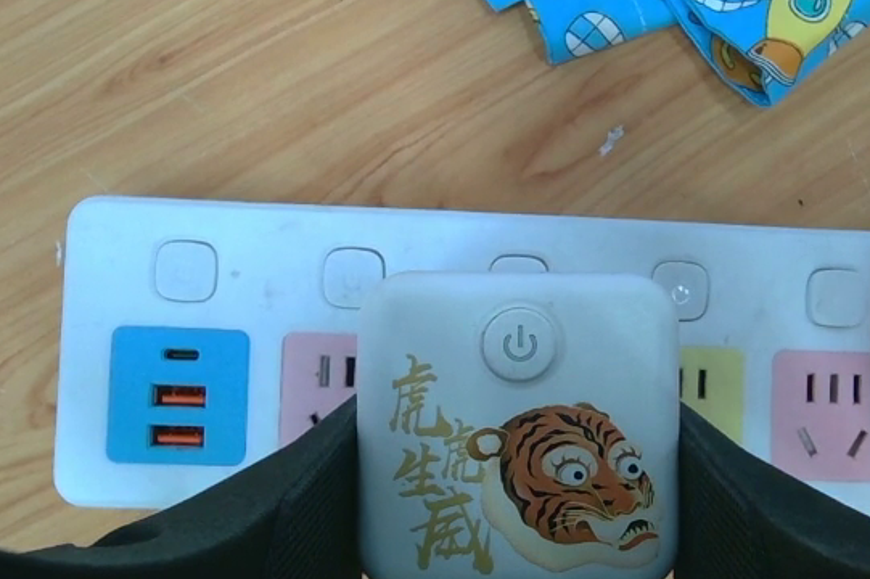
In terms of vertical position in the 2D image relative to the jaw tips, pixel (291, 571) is further down.
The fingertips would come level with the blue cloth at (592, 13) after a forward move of 117 mm.
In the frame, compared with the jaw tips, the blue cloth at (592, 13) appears higher.
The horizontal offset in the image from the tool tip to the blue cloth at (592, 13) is 18 mm right.
